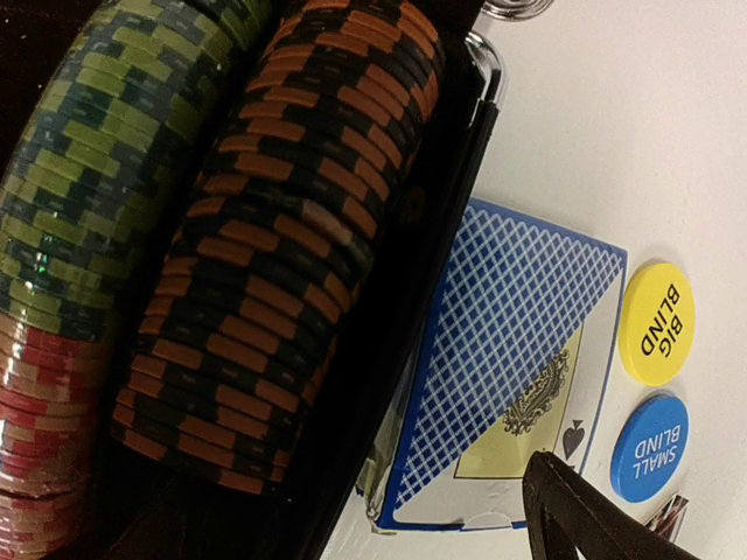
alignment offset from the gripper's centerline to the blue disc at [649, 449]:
12.2 cm right and 3.4 cm down
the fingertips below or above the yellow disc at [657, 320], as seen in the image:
below
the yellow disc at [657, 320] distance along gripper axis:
4.7 cm
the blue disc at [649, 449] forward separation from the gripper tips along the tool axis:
2.3 cm
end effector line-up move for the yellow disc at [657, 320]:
11.7 cm right and 1.6 cm up
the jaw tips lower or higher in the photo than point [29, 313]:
lower
